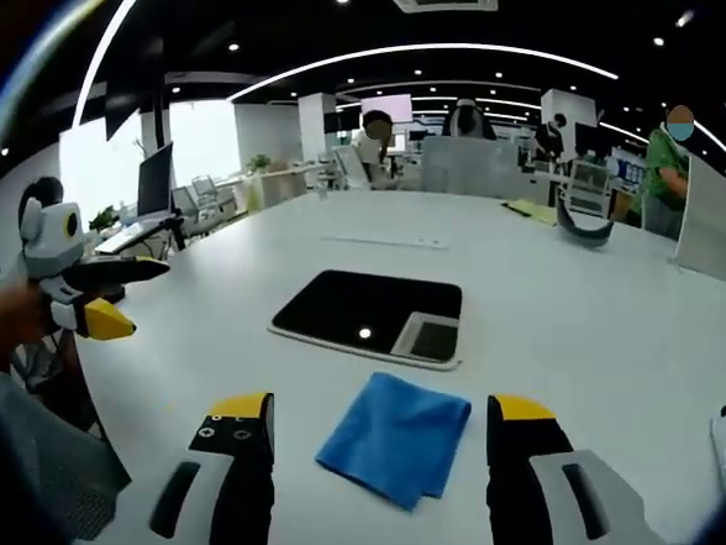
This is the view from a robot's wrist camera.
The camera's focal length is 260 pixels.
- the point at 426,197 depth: 97cm
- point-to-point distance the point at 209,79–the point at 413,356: 579cm
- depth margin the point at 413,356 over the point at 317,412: 5cm
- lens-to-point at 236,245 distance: 63cm
